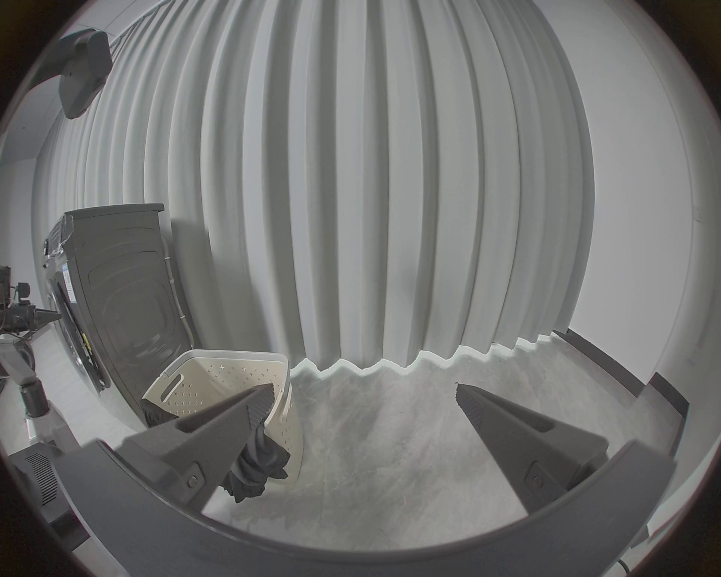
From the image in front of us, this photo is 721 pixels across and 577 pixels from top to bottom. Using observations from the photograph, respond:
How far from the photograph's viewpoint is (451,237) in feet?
2.527

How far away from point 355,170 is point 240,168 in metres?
0.488

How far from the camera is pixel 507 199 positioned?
2.254ft

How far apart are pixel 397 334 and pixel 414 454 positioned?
495 millimetres

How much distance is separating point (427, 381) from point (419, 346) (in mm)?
176

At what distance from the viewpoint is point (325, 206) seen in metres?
0.693

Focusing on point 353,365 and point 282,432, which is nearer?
point 282,432

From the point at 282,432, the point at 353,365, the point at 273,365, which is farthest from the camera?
the point at 353,365

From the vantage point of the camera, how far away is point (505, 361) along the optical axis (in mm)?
883

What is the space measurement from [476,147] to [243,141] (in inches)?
37.25

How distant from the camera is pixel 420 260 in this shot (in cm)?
73.8

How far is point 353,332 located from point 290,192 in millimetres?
646

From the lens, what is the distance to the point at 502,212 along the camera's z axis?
0.717 meters

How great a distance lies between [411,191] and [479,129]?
0.427m

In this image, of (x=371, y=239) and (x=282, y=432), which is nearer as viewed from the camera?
(x=282, y=432)

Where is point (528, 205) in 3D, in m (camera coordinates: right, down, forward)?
(0.796, -0.394, 0.704)

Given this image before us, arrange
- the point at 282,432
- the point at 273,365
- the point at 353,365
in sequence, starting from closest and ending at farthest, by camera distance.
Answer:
the point at 282,432 < the point at 273,365 < the point at 353,365

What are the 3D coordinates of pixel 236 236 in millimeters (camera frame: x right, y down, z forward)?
(-523, -219, 722)

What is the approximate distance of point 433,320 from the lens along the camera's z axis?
36.03 inches

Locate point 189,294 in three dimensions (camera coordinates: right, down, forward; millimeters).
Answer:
(-781, 30, 711)

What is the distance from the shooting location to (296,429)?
1.570 feet

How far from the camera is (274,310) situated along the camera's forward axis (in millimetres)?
776

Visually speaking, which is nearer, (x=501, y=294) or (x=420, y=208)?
(x=420, y=208)
